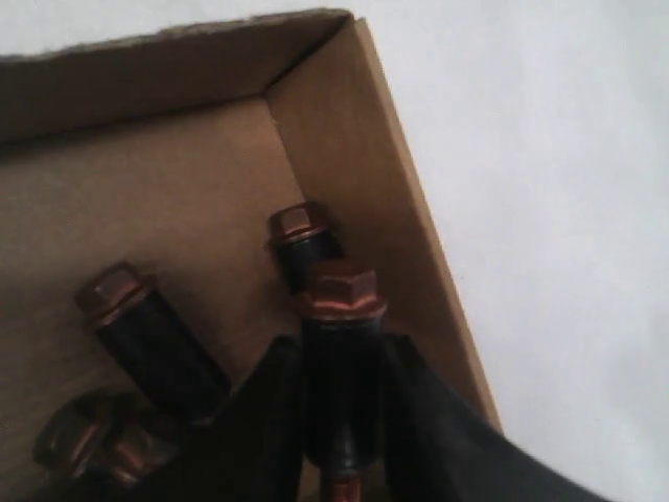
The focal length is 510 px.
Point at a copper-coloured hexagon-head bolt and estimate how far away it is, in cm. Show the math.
Position in the image: (340, 293)
Edge pixels: (306, 291), (377, 289)
Apparent size = sqrt((377 - 306)**2 + (291 - 289)**2) = 71 px
Physical size ~ 1.5 cm
Distance = focal length * physical size / apparent size = 510 * 1.5 / 71 = 10.8 cm
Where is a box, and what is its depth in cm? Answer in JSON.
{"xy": [152, 151], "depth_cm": 14.7}
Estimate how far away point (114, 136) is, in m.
0.142
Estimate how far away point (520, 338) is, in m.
0.223
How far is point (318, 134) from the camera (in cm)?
15.3
